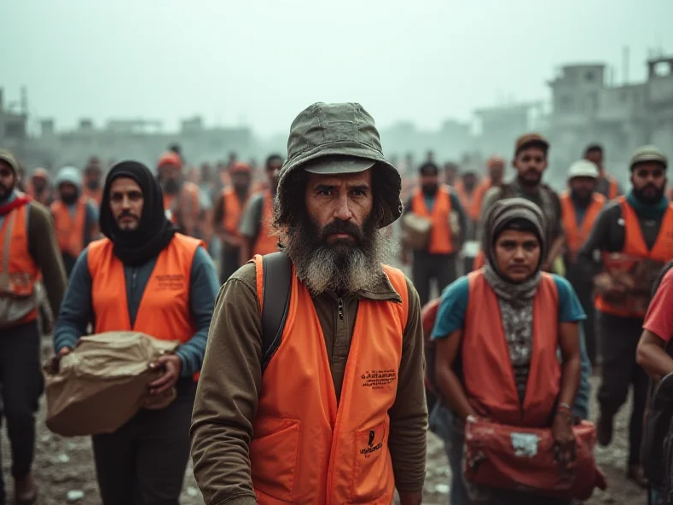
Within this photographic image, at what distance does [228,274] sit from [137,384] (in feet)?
22.3

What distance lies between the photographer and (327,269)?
81.1 inches

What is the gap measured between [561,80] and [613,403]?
4339 cm

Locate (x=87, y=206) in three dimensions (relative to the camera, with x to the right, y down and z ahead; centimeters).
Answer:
(-341, -62, 895)

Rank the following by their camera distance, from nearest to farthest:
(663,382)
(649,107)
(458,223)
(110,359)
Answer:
(663,382), (110,359), (458,223), (649,107)

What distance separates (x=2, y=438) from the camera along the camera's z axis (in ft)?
19.5

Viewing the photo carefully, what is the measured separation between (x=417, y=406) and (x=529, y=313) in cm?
120

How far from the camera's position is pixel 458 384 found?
11.0 feet

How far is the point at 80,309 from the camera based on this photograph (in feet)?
11.2

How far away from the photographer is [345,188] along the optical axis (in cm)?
210

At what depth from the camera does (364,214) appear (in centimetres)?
220

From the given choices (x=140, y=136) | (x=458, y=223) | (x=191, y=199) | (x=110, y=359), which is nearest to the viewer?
(x=110, y=359)

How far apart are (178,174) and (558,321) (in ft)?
24.9

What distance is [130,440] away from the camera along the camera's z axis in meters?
3.28

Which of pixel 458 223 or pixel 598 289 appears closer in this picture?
pixel 598 289

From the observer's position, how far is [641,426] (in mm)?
4868

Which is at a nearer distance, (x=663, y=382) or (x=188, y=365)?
(x=663, y=382)

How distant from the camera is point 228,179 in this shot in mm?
19603

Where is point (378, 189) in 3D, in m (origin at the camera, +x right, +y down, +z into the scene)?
(0.15, -0.23, 2.36)

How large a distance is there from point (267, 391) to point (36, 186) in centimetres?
1117

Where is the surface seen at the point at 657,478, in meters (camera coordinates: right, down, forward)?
(1.43, 1.01, 2.92)

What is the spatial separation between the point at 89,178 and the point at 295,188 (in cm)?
1081

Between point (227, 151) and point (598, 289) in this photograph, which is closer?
point (598, 289)
